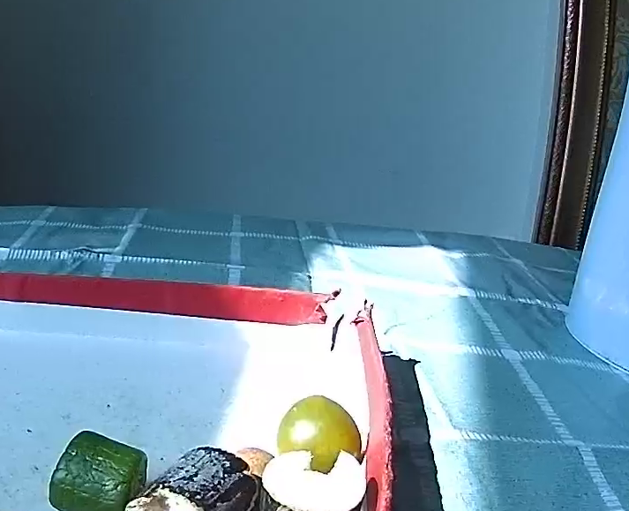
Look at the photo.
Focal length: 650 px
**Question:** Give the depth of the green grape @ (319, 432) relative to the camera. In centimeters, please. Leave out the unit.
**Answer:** 24.5

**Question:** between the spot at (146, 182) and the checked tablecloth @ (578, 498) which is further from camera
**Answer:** spot at (146, 182)

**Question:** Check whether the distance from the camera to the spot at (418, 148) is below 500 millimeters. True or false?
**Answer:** false

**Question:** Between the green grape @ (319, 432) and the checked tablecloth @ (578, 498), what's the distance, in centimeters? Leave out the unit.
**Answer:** 13.0

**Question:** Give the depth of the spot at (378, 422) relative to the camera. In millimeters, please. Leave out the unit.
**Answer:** 258

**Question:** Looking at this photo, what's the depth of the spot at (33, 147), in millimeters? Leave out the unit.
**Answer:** 1193

